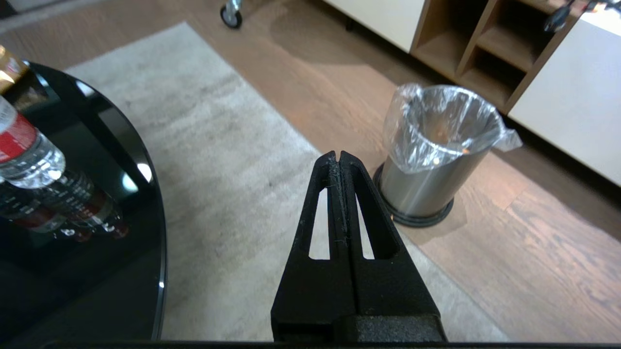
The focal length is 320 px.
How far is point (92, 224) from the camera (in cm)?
39.0
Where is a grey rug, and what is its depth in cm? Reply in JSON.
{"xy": [234, 158], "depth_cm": 99.4}
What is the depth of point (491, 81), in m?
0.99
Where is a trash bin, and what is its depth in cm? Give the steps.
Position in the image: (445, 127)
Opposite edges: (390, 107), (463, 183)
Size in the image = sqrt((463 - 390)**2 + (183 - 107)**2) = 105 px
Real size ~ 24.2 cm
Distance from the camera = focal length * real size / size in the image = 320 * 24.2 / 105 = 73.8 cm
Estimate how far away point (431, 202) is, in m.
0.79
